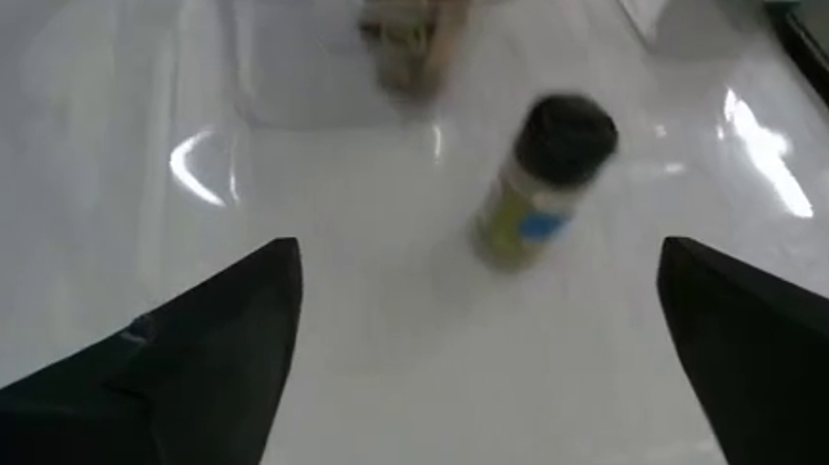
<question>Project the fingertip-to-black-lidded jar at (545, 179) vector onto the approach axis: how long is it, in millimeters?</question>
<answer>Roughly 171 mm</answer>
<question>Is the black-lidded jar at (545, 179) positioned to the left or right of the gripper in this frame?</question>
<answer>Right</answer>
